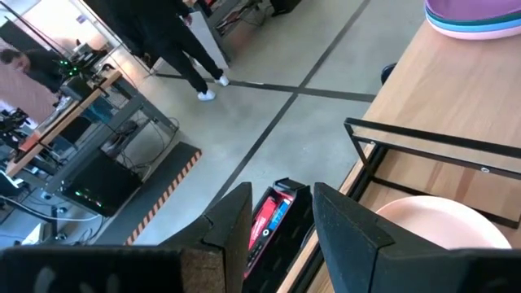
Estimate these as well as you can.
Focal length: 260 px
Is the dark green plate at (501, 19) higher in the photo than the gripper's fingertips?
Yes.
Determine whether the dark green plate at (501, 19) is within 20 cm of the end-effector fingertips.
No.
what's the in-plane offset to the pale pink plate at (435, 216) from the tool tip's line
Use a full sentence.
To face the pale pink plate at (435, 216) head-on, the hand should translate 25.8 cm to the right and 18.3 cm down.
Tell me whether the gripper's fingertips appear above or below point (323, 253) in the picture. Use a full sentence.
In the picture, the gripper's fingertips are above point (323, 253).
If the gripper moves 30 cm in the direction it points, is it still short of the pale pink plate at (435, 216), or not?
No.
